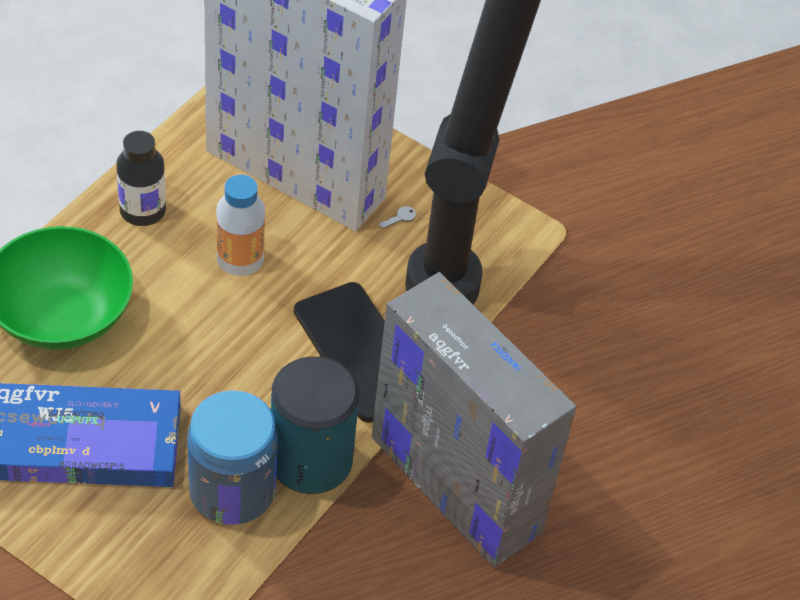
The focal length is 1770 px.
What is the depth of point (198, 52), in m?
2.968
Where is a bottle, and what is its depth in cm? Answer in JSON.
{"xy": [240, 227], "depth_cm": 163.8}
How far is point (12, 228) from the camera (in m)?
2.703
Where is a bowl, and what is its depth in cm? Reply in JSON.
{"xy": [62, 286], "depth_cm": 166.5}
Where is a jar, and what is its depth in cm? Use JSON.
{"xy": [232, 457], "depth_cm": 144.4}
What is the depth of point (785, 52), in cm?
194.9
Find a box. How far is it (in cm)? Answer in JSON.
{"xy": [469, 418], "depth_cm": 141.9}
